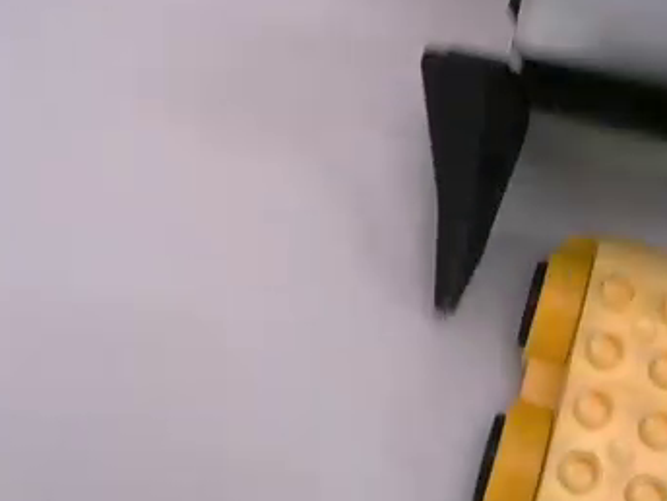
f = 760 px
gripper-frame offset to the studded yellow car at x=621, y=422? right by 6.9 centimeters; down by 5.7 centimeters; forward by 7.1 centimeters
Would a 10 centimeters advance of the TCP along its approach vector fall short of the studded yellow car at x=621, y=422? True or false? false
